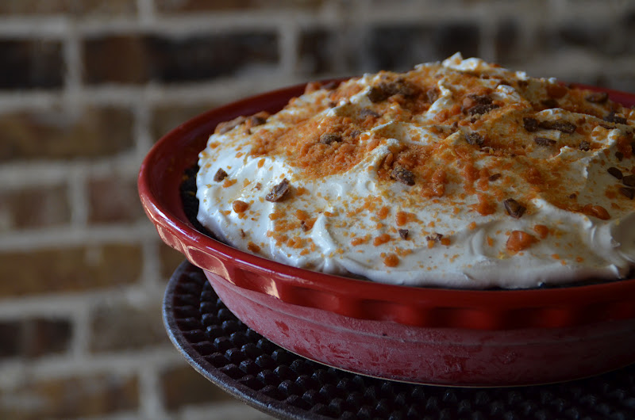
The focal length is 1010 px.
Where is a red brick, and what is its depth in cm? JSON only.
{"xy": [175, 56], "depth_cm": 101.0}
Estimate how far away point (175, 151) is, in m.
0.78
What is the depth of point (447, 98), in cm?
72.0
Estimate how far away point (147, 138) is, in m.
1.04
